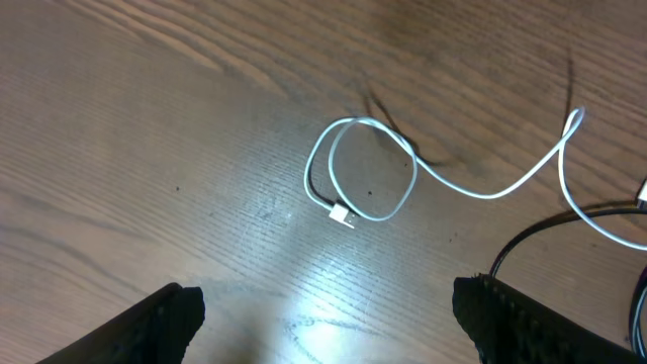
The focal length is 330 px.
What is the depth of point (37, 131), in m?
0.315
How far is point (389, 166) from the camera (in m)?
0.281
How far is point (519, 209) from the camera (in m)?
0.277
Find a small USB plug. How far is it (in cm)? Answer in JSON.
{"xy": [342, 215], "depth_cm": 29.2}
